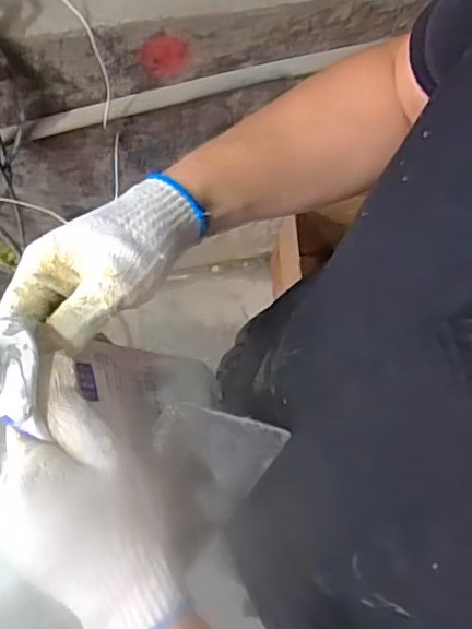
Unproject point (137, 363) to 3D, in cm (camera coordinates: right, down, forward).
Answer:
(-6.6, 3.2, 42.8)

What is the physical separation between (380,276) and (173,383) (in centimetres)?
17.1

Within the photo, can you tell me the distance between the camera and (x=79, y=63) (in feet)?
2.677

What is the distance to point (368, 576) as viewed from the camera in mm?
326

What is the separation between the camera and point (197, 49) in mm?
840

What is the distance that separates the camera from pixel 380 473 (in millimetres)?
312

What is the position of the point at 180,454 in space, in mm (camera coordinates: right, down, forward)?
(-33, 80, 378)

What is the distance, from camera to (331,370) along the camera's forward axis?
1.158 ft

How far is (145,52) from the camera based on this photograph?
82.4 centimetres

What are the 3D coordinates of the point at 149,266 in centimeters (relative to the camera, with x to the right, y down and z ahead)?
(-5.2, -2.8, 38.5)

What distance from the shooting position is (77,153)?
1.009 meters

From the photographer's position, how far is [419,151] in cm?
30.7

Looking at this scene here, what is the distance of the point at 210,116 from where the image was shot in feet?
3.310
